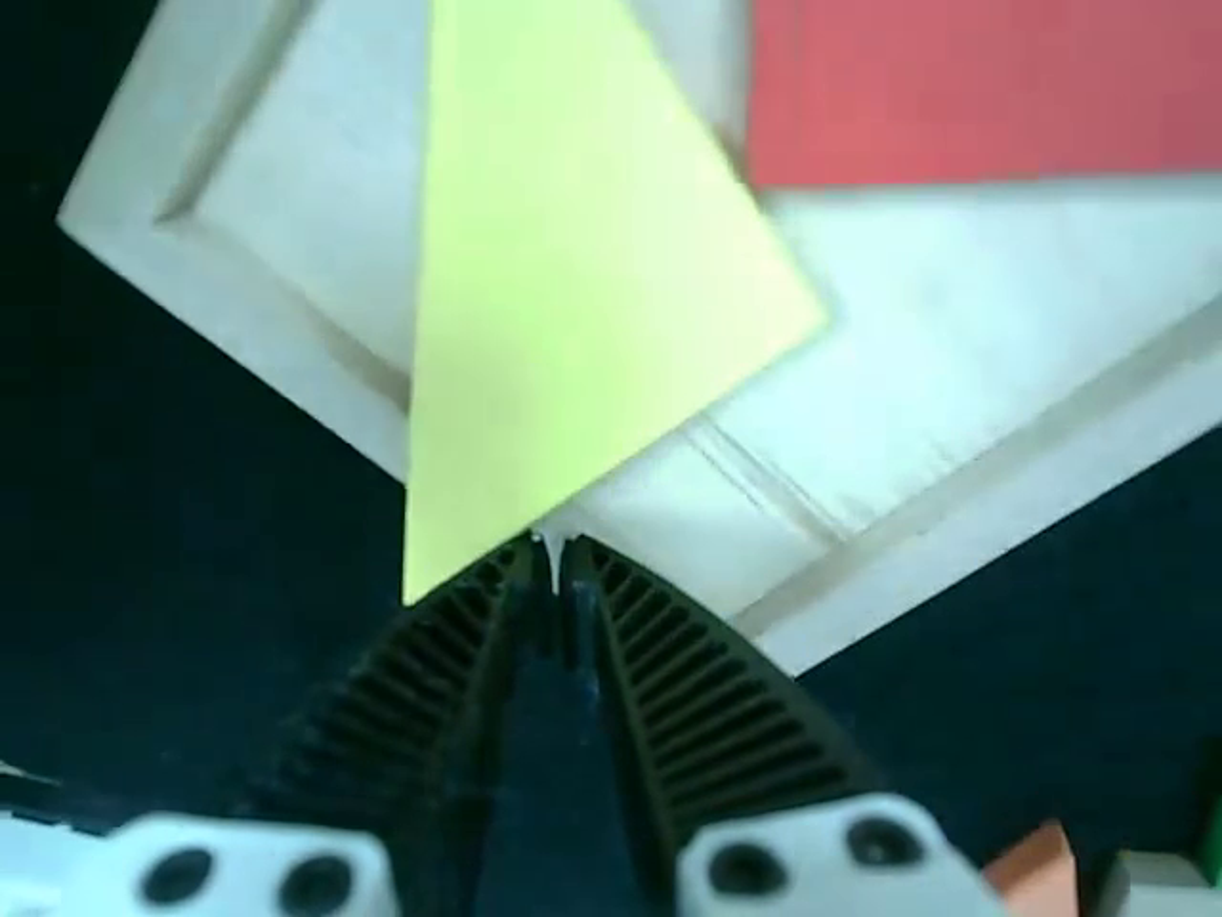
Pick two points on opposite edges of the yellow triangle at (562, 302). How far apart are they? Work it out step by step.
Actual span ≈ 5.3 cm
Opposite edges: (419, 297), (824, 313)
Span in the image = sqrt((824 - 419)^2 + (313 - 297)^2) = 405 px
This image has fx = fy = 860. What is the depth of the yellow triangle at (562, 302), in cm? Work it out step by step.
Depth = focal length * actual span / span in the image = 860 * 5.3 / 405 = 11.3 cm
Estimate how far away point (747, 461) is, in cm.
12.7
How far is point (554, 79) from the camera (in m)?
0.099
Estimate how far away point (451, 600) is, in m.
0.112
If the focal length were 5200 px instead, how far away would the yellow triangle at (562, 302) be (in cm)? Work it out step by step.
Depth = focal length * actual span / span in the image = 5200 * 5.3 / 405 = 68.0 cm
